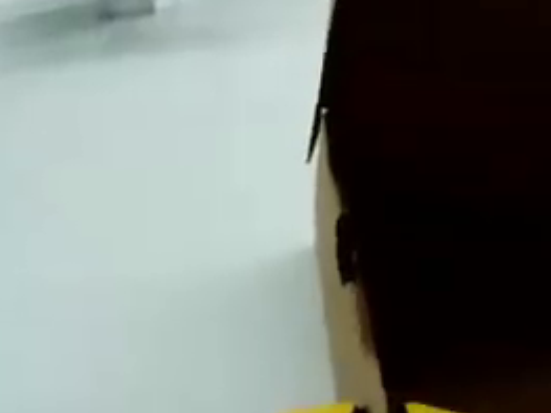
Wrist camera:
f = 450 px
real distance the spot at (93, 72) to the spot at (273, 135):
223 millimeters.
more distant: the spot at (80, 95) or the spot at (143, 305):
The spot at (80, 95).
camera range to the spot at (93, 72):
414 millimeters.
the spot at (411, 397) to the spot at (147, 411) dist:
126 millimeters.
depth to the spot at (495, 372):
188 millimeters.
